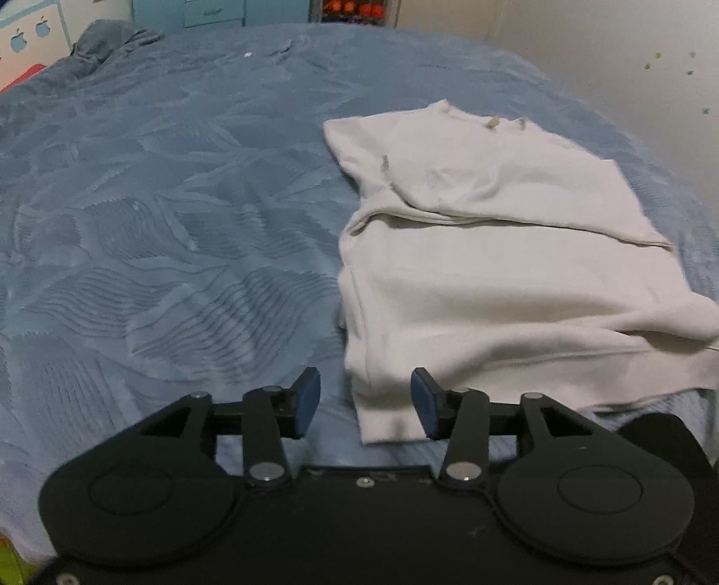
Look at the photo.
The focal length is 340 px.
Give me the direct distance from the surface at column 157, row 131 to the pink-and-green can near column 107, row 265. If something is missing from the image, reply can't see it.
can't see it

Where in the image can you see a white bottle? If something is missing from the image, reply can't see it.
can't see it

depth of the surface at column 374, row 416
199mm, roughly.

